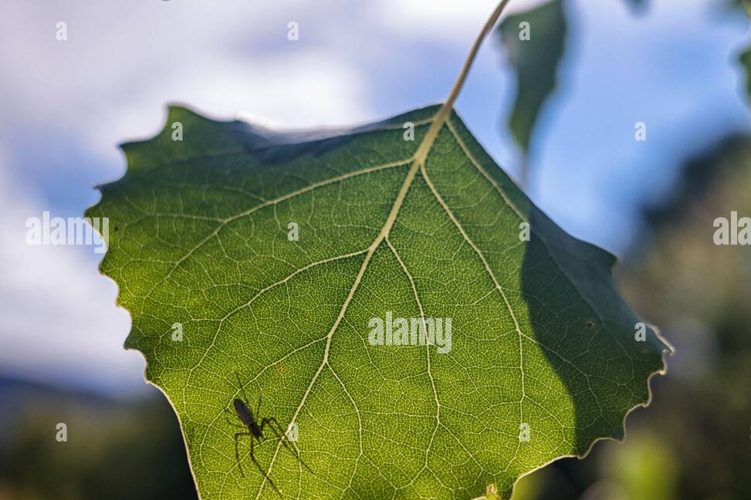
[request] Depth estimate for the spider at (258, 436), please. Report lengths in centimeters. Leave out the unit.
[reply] 12.2
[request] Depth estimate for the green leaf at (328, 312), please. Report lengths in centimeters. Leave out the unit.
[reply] 13.1
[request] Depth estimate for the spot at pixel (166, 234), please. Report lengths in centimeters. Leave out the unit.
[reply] 13.4
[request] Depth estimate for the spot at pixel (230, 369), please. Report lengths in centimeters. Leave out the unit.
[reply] 12.5
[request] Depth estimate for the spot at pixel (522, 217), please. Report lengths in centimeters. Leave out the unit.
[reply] 14.3
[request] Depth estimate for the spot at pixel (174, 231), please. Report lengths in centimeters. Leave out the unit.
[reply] 13.5
